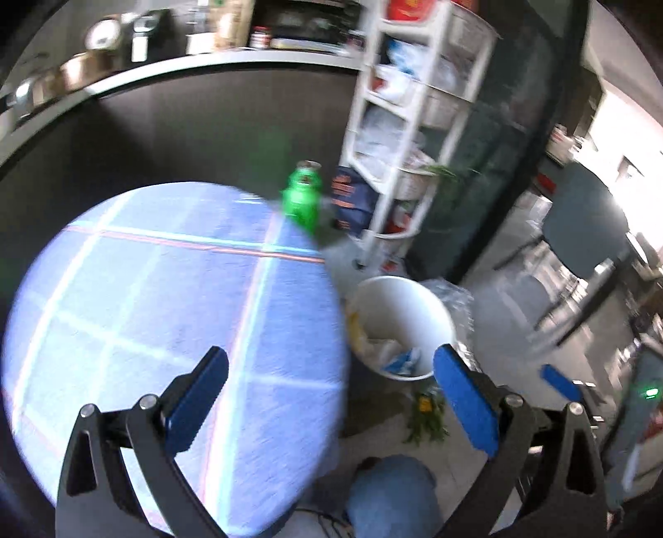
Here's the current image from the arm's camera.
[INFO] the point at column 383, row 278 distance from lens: 46 cm.
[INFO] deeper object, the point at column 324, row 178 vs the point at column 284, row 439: The point at column 324, row 178.
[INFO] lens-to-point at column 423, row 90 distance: 53 cm.
